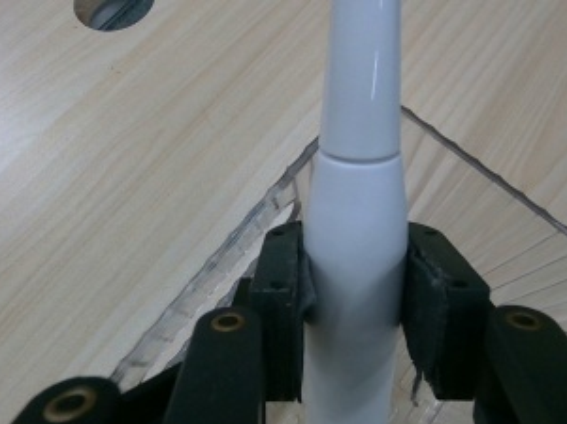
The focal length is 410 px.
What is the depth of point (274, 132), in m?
0.220
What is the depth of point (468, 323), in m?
0.075
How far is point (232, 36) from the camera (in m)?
0.241
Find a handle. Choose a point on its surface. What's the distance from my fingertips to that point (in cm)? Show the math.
Where the fingertips would meet: pixel (353, 253), depth ~ 11.4 cm
Handle: pixel (356, 189), depth ~ 8.0 cm
Forward = object depth - fingertip depth = 8.0 - 11.4 = -3.4 cm
Right of the fingertips ~ -0.2 cm
Down from the fingertips ~ -1.5 cm
Distance = sqrt(forward**2 + right**2 + down**2) = sqrt((-3.4)**2 + (-0.2)**2 + (-1.5)**2) = 3.7 cm
